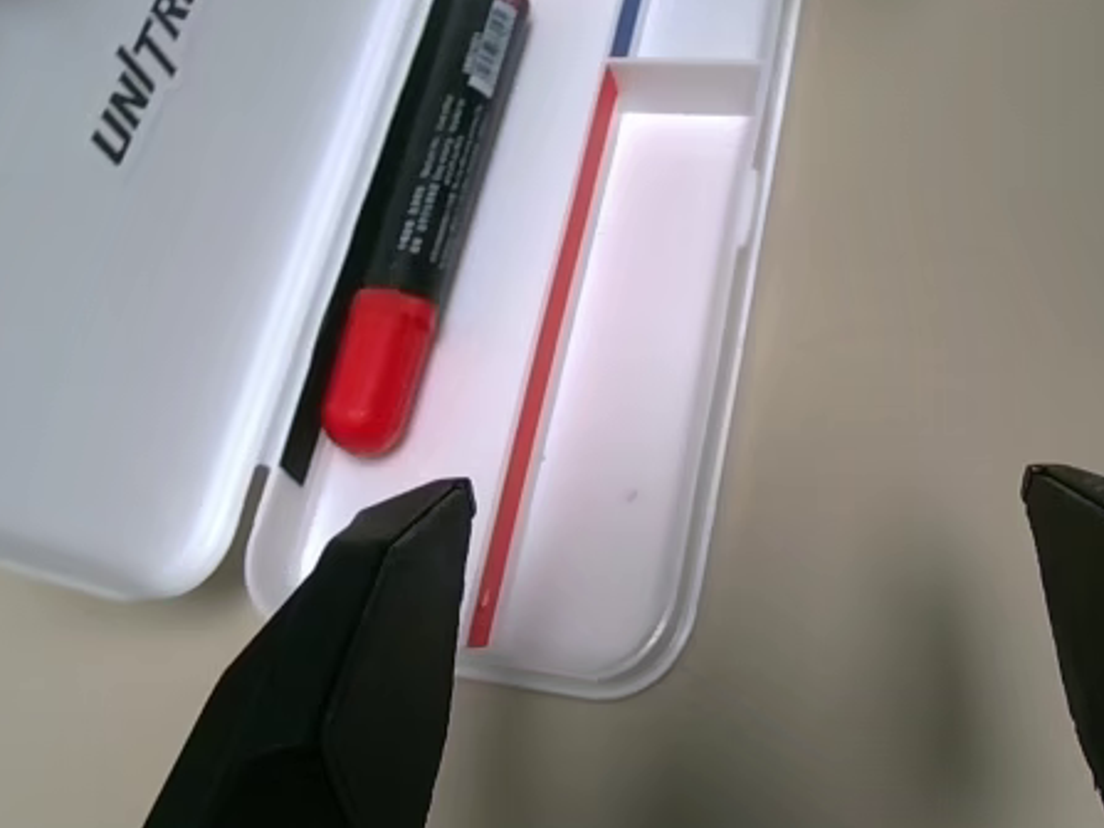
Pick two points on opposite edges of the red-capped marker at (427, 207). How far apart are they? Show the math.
Real size ~ 1.6 cm
Opposite edges: (394, 197), (467, 219)
Apparent size = sqrt((467 - 394)**2 + (219 - 197)**2) = 76 px
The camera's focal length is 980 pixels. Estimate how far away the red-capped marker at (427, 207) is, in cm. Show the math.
Distance = focal length * real size / apparent size = 980 * 1.6 / 76 = 20.6 cm
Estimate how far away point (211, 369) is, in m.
0.19
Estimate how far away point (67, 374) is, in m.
0.17
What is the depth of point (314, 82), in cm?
21.4
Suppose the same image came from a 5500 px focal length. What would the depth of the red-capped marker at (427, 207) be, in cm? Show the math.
Distance = focal length * real size / apparent size = 5500 * 1.6 / 76 = 115.8 cm
